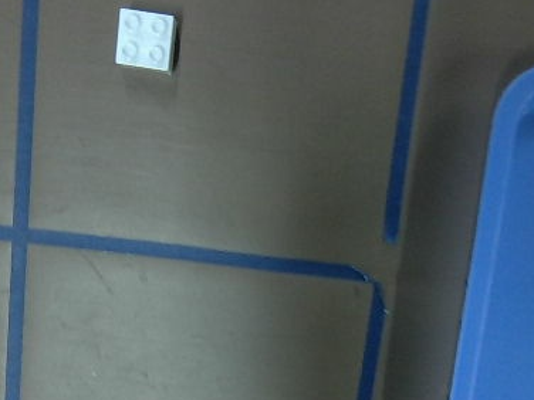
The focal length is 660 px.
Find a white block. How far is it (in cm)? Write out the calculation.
Position in the image: (146, 34)
Edge pixels: (118, 37), (173, 43)
Apparent size = √((173 - 118)² + (43 - 37)²) = 55 px
Actual size ≈ 3.4 cm
Distance = focal length · actual size / apparent size = 660 · 3.4 / 55 = 40.8 cm
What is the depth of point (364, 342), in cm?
44.8
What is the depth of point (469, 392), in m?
0.419
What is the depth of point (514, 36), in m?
0.411
